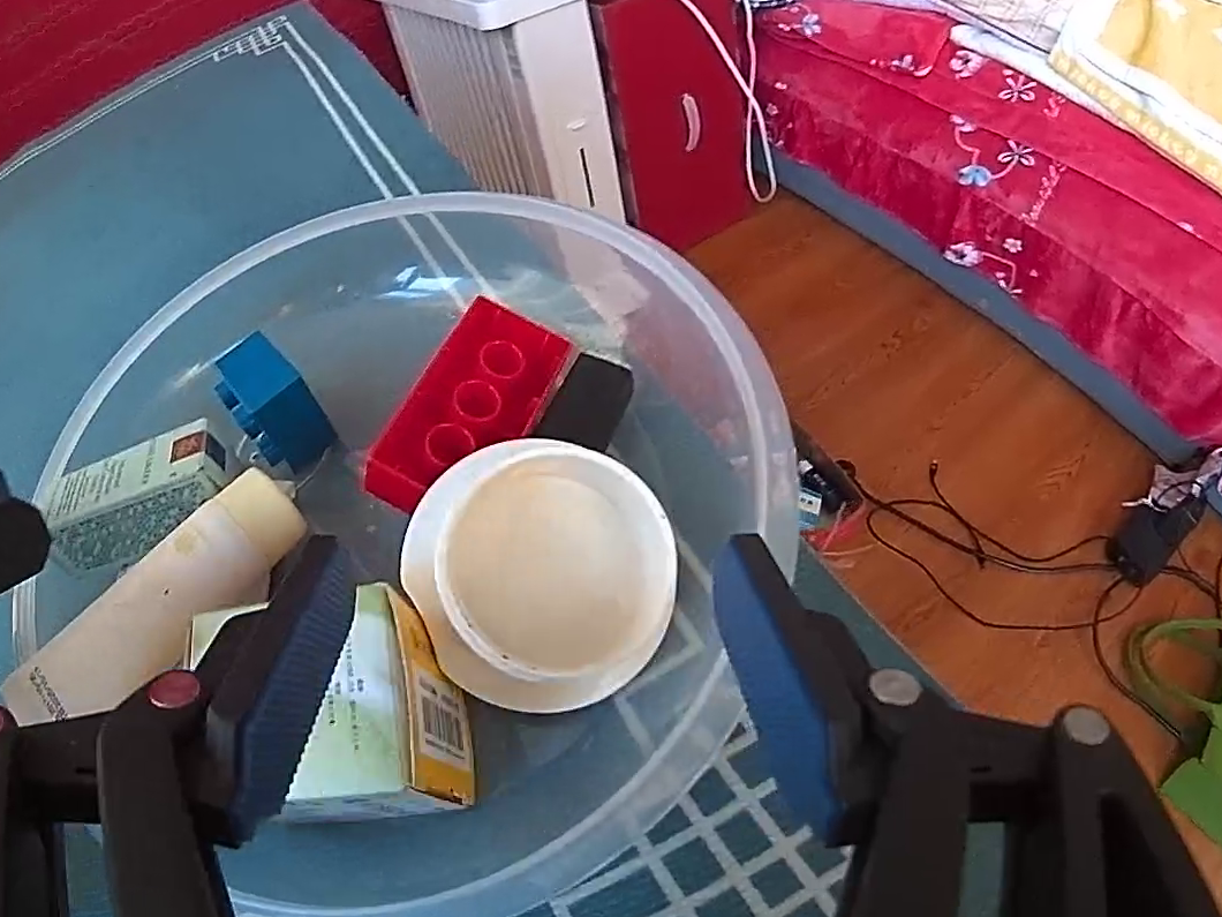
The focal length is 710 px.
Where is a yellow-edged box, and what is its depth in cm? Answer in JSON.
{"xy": [385, 704], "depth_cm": 12.2}
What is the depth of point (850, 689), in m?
0.073
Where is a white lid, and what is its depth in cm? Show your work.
Location: (541, 571)
Opposite edges: (483, 449), (607, 698)
Apparent size = √((607 - 483)² + (698 - 449)²) = 278 px
Real size ≈ 6.0 cm
Depth = focal length × real size / apparent size = 710 × 6.0 / 278 = 15.3 cm
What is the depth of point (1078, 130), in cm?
75.4
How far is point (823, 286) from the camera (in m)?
1.195
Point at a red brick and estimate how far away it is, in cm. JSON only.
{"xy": [472, 392], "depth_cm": 18.7}
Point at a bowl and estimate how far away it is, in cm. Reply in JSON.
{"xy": [731, 386], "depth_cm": 17.2}
